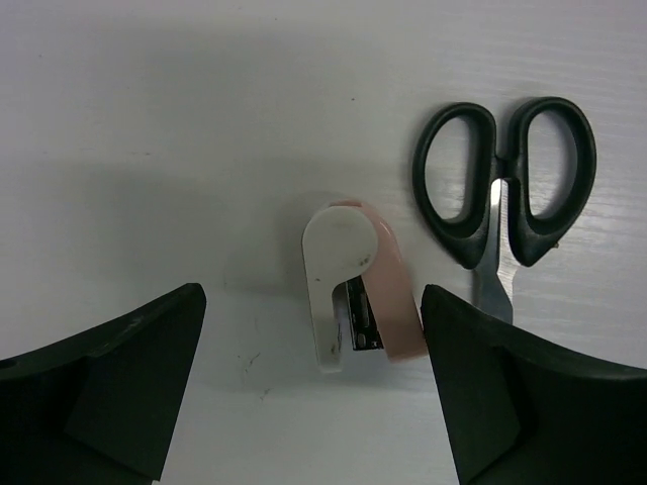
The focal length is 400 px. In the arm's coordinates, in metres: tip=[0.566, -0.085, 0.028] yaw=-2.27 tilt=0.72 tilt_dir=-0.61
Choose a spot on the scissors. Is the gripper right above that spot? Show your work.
Scissors: pixel (470, 237)
Going straight down, the gripper lands at: (310, 291)
Error right in the picture: about 0.060 m
Error up in the picture: about 0.019 m
Picture right, in the arm's axes = (cos(yaw), sin(yaw)) = (cos(-2.27), sin(-2.27)) = (-0.644, -0.765)
Picture up, in the arm's axes = (-sin(yaw), cos(yaw)) = (0.765, -0.644)
Move = error right * picture right + error up * picture up = 0.060 * (-0.644, -0.765) + 0.019 * (0.765, -0.644) = (-0.024, -0.058) m
New position = tip + move = (0.566, -0.085) + (-0.024, -0.058) = (0.542, -0.143) m
Length of the move = sqrt((-0.024)^2 + (-0.058)^2) = 0.063 m
Lined up (within 0.02 m)? 0.063 >= 0.02, so no
